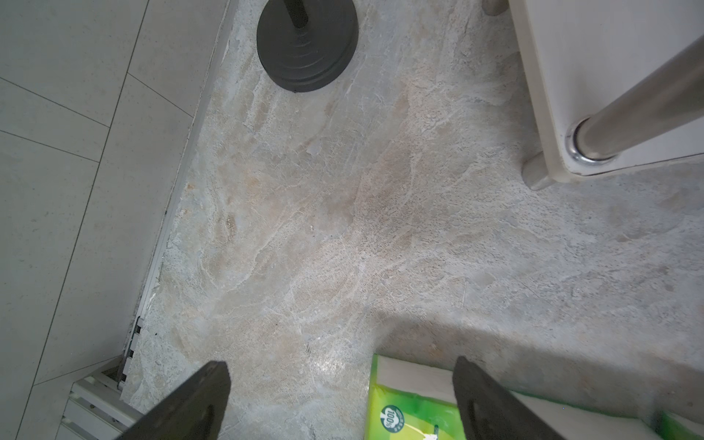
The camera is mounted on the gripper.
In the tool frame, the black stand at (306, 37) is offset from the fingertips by 1.4 in left, 5.4 in up and 9.6 in forward.
